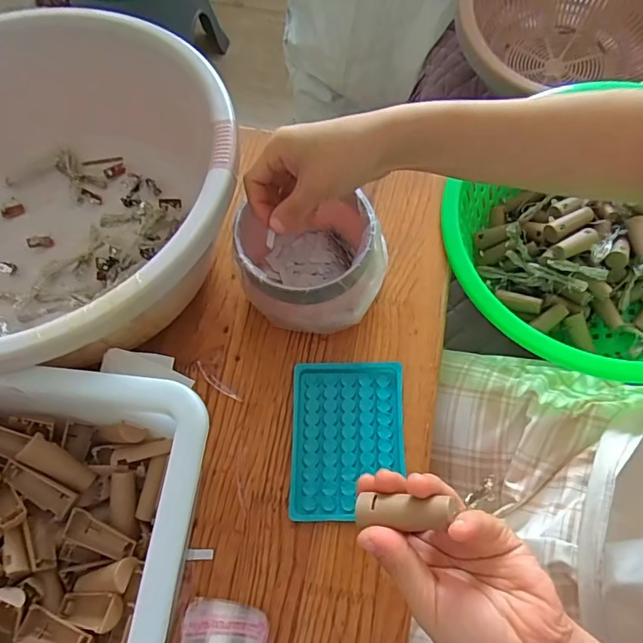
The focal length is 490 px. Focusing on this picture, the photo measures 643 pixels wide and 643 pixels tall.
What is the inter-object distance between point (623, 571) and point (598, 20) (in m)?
0.732

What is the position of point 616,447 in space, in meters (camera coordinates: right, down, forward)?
(0.245, 0.105, 0.388)

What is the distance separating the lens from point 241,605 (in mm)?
361

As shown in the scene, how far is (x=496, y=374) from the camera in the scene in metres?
0.468

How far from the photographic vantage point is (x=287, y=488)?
0.399m

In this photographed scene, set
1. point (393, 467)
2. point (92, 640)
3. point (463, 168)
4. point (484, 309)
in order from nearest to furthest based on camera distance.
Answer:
point (92, 640)
point (463, 168)
point (393, 467)
point (484, 309)

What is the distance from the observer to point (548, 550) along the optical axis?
0.362 m

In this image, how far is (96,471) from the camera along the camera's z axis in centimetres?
34.8

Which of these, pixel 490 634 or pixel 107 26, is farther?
pixel 107 26

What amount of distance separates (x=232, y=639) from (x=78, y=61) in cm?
52.0

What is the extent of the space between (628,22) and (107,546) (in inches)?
33.72

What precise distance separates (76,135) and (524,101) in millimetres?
474

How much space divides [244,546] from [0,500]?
0.173 m

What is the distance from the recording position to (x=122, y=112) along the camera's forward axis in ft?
1.688

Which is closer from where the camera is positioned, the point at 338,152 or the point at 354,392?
the point at 338,152

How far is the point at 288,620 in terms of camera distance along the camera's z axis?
0.355 metres

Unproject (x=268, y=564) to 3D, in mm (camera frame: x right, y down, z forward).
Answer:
(-41, 191, 374)

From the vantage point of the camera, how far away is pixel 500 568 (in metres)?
0.242

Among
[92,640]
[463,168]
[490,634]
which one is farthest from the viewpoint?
[463,168]

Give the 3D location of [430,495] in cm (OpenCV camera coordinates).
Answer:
(5.5, 8.8, 23.8)

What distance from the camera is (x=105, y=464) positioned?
350 millimetres

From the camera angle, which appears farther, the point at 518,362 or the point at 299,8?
the point at 299,8

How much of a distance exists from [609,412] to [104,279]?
1.559 feet
